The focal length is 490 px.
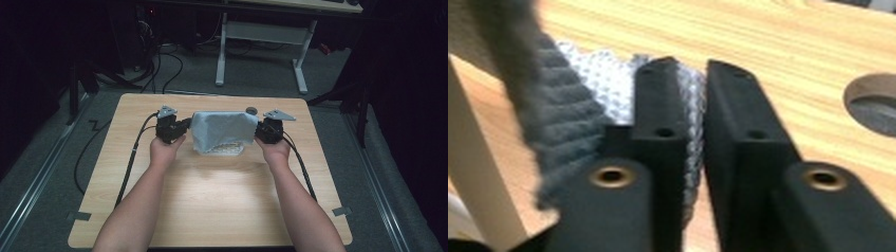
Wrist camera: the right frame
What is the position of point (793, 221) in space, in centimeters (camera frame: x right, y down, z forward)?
(1.6, 1.3, 6.8)

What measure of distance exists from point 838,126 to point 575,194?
8.36 inches

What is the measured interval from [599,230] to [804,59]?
253 mm

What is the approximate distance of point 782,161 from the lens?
7.7cm

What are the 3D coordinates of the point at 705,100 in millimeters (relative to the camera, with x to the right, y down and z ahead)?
(7, -5, 99)

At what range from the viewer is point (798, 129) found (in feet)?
0.836

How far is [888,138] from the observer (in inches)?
9.71

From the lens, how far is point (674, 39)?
0.314 m

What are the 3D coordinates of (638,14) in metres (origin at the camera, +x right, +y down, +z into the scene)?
(-0.024, -0.078, 0.338)

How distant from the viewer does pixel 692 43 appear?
1.018ft

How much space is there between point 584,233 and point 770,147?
3.2 cm

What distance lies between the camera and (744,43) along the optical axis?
30.7 cm

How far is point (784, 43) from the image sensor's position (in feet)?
0.998

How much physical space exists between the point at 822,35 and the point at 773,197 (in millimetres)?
253

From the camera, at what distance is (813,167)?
0.242 feet

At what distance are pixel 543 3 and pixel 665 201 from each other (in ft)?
1.021

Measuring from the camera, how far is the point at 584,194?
0.066 metres

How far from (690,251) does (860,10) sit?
206 millimetres
